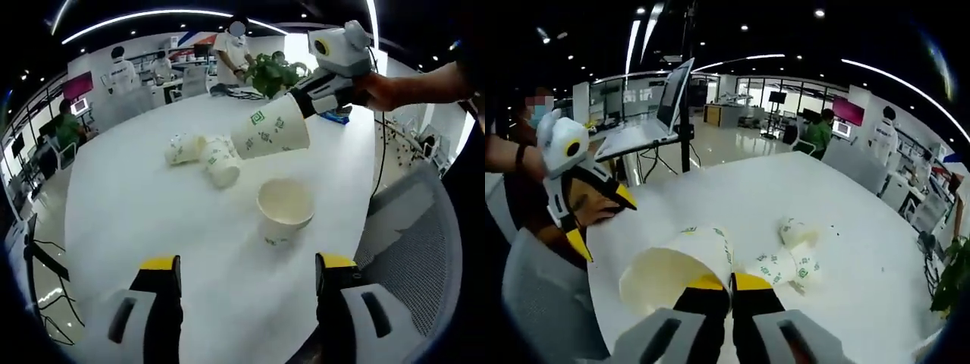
The segment joining the upright paper cup at (284,209) and the potted plant at (273,73) has a length of 727 mm.
Depth-wise, of the upright paper cup at (284,209) and the white table at (129,212), the nearer is the upright paper cup.
For the point at (314,173) versus the potted plant at (273,73), closer to the camera is the point at (314,173).
Seen from the camera, the point at (203,78) lies at a depth of 2060 mm.
The estimated distance from the white table at (129,212) to the point at (275,47) is 6739 mm.
The point at (200,256) appears at a camera distance of 223 mm.
Given the point at (239,255) and the point at (275,47), the farther one from the lens is the point at (275,47).
